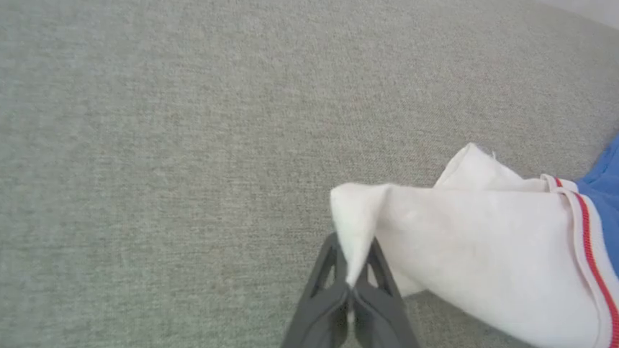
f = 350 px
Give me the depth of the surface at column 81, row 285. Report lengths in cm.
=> 11.3 cm.
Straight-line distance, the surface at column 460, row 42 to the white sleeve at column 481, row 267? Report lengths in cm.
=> 18.4 cm.
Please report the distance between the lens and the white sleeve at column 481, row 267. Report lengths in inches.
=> 4.0 in.
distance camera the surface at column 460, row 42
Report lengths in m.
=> 0.234 m.
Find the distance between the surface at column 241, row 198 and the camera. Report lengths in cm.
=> 13.5 cm.
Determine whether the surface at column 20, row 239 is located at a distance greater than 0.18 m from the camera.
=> No.
